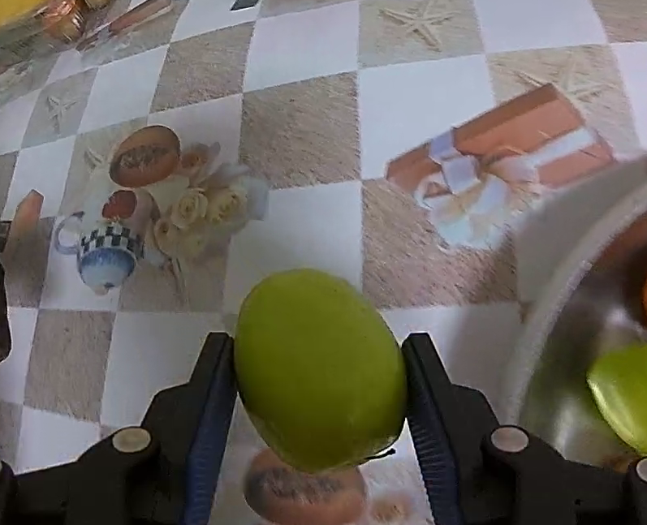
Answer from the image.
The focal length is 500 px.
measured depth of the patterned tablecloth at (398,100)	24 cm
the green fruit at (321,367) z distance from camera	10 cm
range to the point at (629,80)	20 cm
distance from camera to the point at (157,133)	28 cm
3D distance between the green fruit at (321,367) and the patterned tablecloth at (398,100)	17 cm
the point at (144,66) vs the point at (621,259) nearer camera	The point at (621,259)
